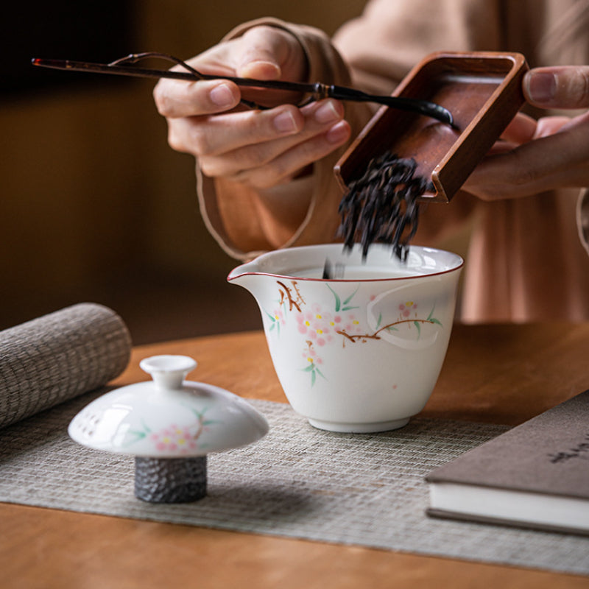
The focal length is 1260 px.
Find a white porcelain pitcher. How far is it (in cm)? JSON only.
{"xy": [355, 330], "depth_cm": 56.3}
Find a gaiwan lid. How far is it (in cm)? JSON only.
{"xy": [168, 415], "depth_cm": 49.4}
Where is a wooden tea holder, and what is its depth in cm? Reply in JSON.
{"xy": [434, 140], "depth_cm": 64.6}
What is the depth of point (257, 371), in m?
0.69
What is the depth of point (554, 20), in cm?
94.1
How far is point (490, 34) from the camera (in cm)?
95.7
